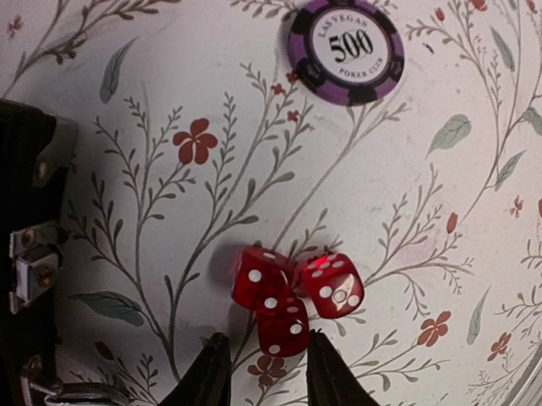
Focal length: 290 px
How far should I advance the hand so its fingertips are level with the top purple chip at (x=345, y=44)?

~3.2cm.

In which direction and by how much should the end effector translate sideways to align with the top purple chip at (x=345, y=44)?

2.4cm to the right.

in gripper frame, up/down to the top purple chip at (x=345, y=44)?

9.7cm up.

